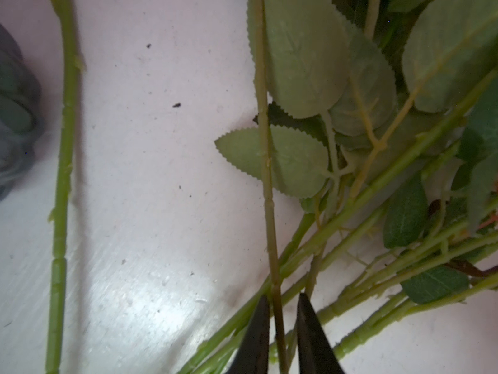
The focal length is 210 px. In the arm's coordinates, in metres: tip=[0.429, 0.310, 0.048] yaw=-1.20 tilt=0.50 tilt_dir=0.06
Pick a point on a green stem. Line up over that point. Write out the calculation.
Green stem: pixel (58, 274)
Going straight down, the gripper lands at: (277, 306)
Offset right in the picture ≈ -0.104 m
Offset up in the picture ≈ 0.009 m
Picture right, in the arm's axes = (cos(yaw), sin(yaw)) = (cos(-1.20), sin(-1.20)) = (0.362, -0.932)
Picture up, in the arm's axes = (-sin(yaw), cos(yaw)) = (0.932, 0.362)
Move = offset right · picture right + offset up · picture up = -0.104 · (0.362, -0.932) + 0.009 · (0.932, 0.362) = (-0.029, 0.100) m
Goal = tip + move = (0.429, 0.310) + (-0.029, 0.100) = (0.400, 0.410) m
Length of the move = √((-0.029)² + 0.100²) = 0.104 m
Lined up already (within 0.02 m)? 0.104 ≥ 0.02, so no
